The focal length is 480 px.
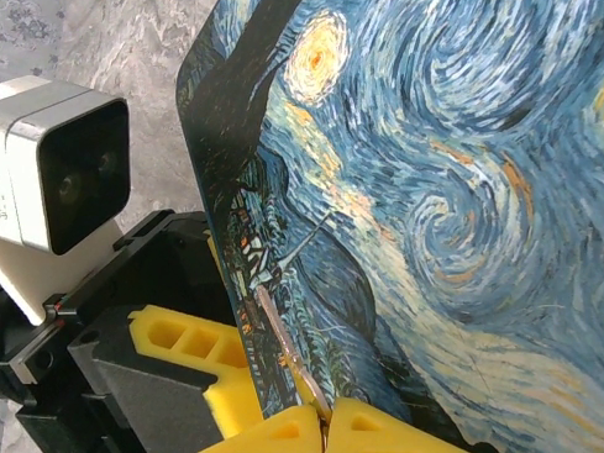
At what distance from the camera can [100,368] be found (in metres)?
0.136

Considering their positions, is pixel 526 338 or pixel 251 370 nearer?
pixel 526 338

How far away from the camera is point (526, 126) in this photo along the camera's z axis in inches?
3.11

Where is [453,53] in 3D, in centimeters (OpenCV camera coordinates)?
(2.9, -3.3, 9.2)

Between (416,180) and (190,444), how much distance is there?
102mm

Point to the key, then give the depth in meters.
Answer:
(289, 349), 0.117 meters

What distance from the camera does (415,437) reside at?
74 millimetres

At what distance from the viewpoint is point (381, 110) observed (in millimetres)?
104

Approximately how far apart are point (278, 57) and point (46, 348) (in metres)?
0.114

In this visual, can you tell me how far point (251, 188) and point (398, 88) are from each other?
0.172 ft

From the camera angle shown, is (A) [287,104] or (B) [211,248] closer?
(A) [287,104]

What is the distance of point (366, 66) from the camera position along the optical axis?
0.109 metres

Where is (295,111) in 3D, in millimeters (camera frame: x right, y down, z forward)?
(-1, -30, 126)

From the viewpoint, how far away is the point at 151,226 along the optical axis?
204 mm

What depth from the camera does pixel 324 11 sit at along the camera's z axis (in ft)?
0.403

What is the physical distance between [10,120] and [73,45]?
1.769 ft

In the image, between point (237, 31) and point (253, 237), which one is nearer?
point (253, 237)

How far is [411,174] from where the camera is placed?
0.095 meters
